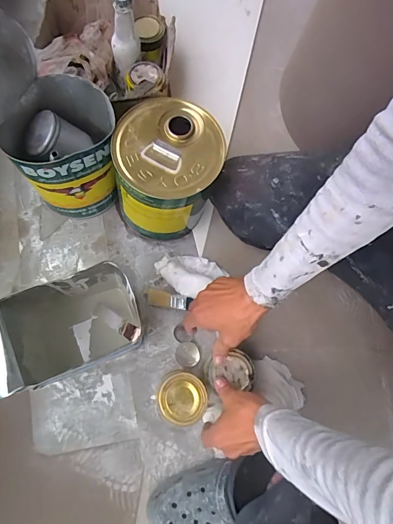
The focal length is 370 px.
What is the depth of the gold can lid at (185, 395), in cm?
54.0
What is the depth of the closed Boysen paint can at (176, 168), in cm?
61.1
